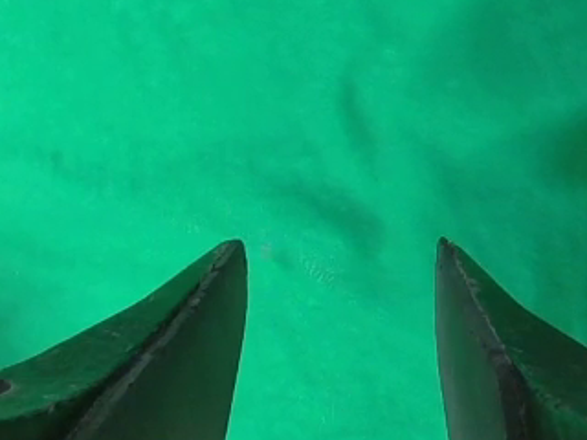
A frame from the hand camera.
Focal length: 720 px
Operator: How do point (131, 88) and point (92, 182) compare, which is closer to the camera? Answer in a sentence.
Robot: Between point (131, 88) and point (92, 182), the one more in the foreground is point (131, 88).
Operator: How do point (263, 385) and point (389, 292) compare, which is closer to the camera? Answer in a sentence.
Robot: Between point (263, 385) and point (389, 292), the one more in the foreground is point (389, 292).
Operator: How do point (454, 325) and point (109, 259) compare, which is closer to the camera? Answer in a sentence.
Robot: Between point (454, 325) and point (109, 259), the one more in the foreground is point (454, 325).
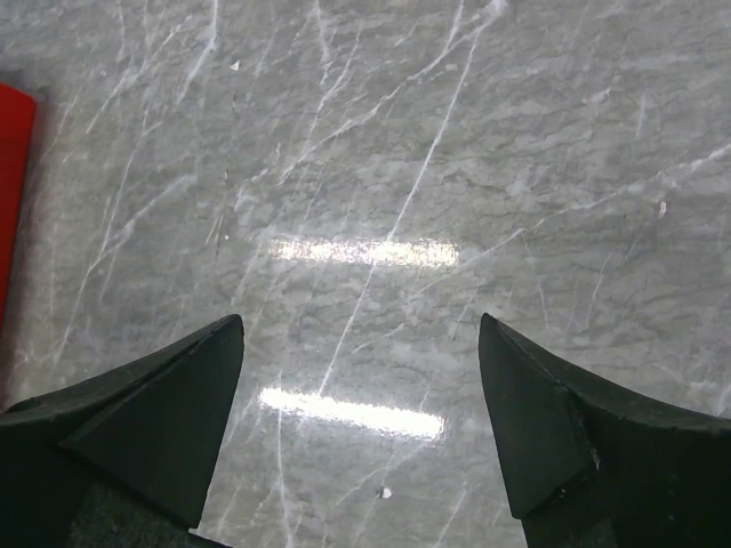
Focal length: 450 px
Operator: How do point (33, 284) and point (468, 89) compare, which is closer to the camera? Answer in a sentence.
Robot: Between point (33, 284) and point (468, 89), the one more in the foreground is point (468, 89).
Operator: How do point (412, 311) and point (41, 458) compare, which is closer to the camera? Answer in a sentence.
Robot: Between point (412, 311) and point (41, 458), the one more in the foreground is point (41, 458).
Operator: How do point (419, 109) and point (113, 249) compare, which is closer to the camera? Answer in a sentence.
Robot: Between point (419, 109) and point (113, 249), the one more in the foreground is point (419, 109).
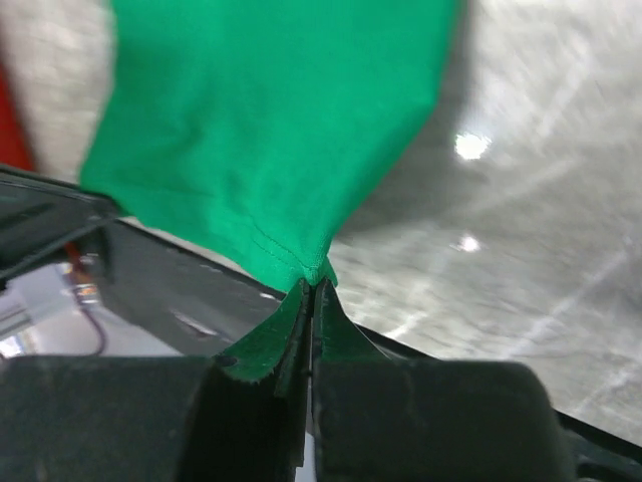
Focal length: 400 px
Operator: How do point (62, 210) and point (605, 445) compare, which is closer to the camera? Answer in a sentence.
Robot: Between point (62, 210) and point (605, 445), the one more in the foreground is point (605, 445).
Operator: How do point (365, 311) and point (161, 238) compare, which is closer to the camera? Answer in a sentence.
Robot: Between point (365, 311) and point (161, 238), the one more in the foreground is point (365, 311).
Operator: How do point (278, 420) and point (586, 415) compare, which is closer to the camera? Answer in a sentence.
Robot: Between point (278, 420) and point (586, 415), the one more in the foreground is point (278, 420).
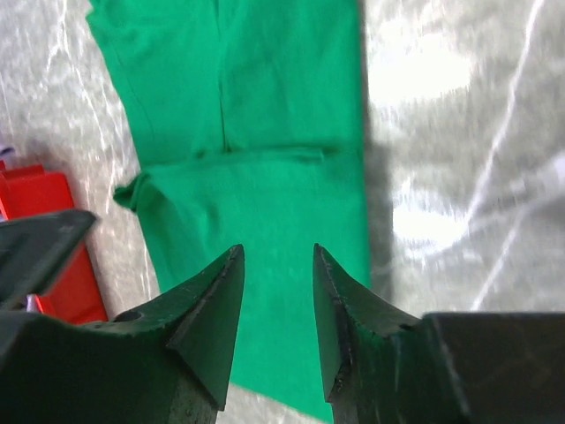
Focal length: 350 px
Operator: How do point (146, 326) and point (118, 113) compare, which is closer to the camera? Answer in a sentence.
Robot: Between point (146, 326) and point (118, 113), the one more in the foreground is point (146, 326).
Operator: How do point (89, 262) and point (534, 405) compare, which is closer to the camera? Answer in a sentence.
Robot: Between point (89, 262) and point (534, 405), the one more in the foreground is point (534, 405).
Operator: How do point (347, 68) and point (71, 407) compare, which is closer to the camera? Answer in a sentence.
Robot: Between point (347, 68) and point (71, 407), the one more in the foreground is point (71, 407).
